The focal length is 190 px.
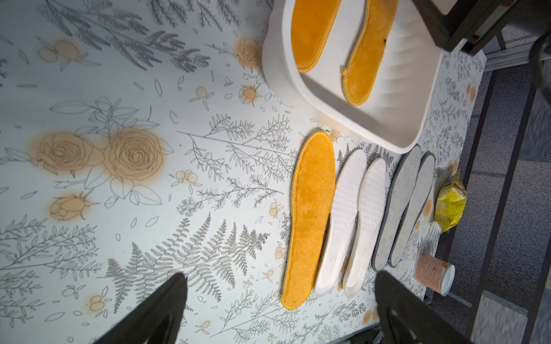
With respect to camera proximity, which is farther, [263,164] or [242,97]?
[263,164]

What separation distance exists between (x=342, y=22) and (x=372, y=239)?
0.330 metres

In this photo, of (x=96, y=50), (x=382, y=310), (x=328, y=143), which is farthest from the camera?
(x=328, y=143)

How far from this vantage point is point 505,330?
48.9 cm

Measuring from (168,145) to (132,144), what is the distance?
2.6 centimetres

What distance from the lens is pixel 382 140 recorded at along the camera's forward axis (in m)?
0.225

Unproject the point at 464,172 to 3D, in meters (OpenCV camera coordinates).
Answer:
(0.587, 0.004, 0.609)

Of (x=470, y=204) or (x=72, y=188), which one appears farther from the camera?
(x=470, y=204)

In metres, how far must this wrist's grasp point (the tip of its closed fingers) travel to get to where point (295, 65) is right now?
0.138

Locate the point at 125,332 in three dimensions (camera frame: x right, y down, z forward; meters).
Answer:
(-0.050, 0.050, 0.063)

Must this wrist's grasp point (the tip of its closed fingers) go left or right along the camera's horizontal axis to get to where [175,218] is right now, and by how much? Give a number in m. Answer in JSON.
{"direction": "left", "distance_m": 0.099}

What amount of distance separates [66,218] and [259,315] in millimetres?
231

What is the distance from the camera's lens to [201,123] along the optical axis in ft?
0.613

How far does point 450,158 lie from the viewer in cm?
52.8

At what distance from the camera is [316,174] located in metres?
0.265

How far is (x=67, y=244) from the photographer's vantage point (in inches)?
5.87

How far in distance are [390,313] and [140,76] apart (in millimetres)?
218

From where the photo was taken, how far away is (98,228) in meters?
0.157

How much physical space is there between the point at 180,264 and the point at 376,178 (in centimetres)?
31.8

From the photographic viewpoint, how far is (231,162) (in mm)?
208

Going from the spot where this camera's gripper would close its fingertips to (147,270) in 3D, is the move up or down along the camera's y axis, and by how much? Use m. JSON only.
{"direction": "down", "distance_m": 0.037}

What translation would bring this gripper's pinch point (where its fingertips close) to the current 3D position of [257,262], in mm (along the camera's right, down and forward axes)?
(-26, 58, 150)

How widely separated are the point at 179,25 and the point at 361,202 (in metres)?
0.323

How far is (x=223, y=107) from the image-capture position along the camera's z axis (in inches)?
7.69

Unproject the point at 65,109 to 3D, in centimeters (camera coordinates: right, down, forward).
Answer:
(-15.2, -4.1, 13.8)

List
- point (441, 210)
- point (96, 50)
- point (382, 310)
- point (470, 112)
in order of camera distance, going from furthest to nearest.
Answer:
point (470, 112)
point (441, 210)
point (96, 50)
point (382, 310)

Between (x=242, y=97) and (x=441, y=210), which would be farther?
(x=441, y=210)
